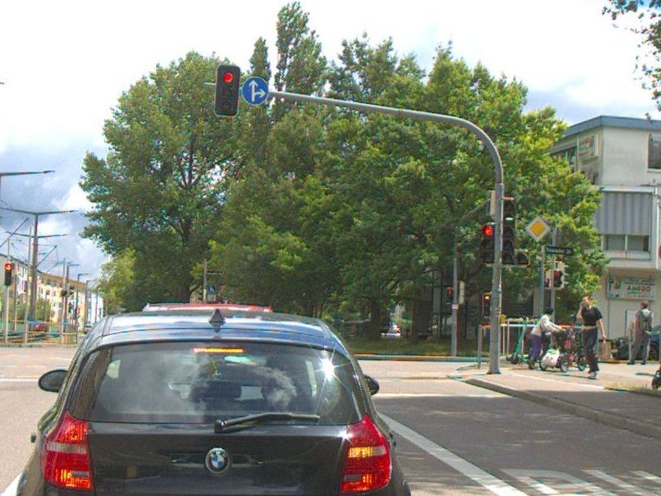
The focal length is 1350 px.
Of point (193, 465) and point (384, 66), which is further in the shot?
point (384, 66)

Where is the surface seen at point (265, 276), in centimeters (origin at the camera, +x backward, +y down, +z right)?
(-6805, 138, -329)

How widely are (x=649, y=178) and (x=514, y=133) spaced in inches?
363

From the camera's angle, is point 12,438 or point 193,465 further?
point 12,438

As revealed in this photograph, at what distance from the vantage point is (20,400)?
66.1ft

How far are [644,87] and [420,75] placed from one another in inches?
1899

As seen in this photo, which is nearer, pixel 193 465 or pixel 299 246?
pixel 193 465

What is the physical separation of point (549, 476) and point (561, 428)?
4.92 m

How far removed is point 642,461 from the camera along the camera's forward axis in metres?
13.8

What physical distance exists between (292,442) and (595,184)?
60629 millimetres

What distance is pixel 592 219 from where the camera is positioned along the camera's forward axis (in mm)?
63447

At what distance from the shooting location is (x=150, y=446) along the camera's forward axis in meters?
5.36

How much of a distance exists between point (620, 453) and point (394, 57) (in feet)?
186

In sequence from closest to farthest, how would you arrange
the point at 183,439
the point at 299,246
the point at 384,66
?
the point at 183,439 → the point at 299,246 → the point at 384,66

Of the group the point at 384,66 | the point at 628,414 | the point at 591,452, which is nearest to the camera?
the point at 591,452

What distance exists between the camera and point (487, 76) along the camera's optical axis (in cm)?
6073

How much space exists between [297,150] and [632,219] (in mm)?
17516

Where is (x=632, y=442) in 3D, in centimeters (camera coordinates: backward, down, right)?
(-1556, 210, 341)

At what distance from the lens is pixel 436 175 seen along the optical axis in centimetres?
6093

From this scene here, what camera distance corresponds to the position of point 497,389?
81.3 feet

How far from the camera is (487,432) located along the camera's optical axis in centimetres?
1658

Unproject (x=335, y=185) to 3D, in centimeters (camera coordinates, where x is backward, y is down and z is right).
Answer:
(-6639, -293, 20)

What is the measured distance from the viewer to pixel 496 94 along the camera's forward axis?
200ft
